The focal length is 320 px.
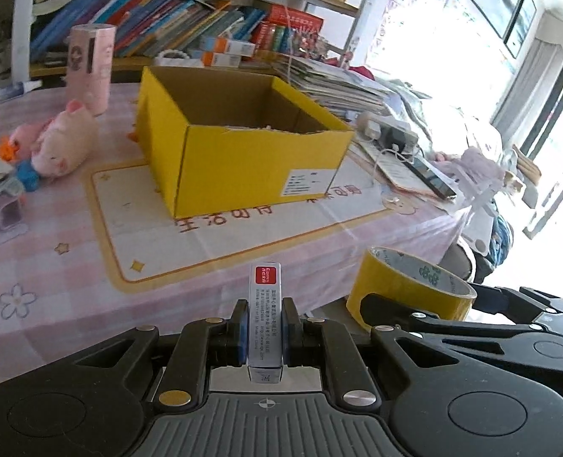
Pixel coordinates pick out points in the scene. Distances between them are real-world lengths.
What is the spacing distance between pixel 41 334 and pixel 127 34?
735 millimetres

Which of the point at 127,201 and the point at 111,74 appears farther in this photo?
the point at 111,74

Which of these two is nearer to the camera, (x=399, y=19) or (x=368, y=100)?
(x=368, y=100)

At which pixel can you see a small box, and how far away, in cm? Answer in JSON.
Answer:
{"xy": [265, 319], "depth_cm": 12.3}

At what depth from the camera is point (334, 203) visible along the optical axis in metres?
0.489

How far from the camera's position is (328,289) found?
478 mm

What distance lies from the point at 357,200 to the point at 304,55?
2.079 feet

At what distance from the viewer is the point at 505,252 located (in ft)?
4.762

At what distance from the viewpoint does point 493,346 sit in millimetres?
99

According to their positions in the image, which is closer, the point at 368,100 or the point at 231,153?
the point at 231,153

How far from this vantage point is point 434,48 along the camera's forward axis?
5.124ft

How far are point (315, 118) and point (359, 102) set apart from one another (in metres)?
0.412

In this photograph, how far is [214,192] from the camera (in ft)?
1.166

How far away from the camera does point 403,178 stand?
2.106 ft

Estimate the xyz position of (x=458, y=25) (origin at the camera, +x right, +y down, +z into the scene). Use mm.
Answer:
(1182, -1336, 1507)

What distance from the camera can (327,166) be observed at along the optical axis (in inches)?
17.19

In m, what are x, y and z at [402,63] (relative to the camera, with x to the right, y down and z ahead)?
(0.703, -0.946, 1.530)

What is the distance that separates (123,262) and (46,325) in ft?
0.336
